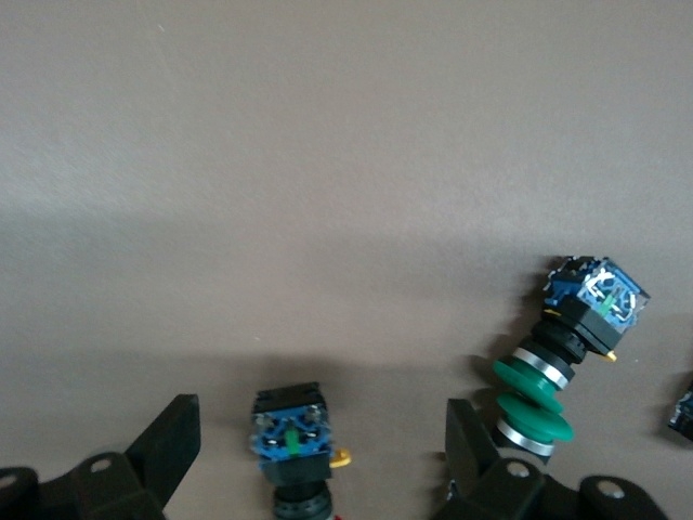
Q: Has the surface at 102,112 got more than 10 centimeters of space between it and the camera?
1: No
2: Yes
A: 2
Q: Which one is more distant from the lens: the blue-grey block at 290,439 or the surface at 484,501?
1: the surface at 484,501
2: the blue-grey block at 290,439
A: 2
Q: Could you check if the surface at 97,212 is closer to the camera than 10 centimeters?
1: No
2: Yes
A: 1
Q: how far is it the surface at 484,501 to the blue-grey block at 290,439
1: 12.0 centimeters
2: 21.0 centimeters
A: 1
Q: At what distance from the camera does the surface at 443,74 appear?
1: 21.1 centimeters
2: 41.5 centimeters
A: 1
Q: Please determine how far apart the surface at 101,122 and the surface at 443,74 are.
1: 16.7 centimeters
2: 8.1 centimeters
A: 1
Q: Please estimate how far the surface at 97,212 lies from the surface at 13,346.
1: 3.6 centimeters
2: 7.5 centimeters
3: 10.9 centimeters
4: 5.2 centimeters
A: 2
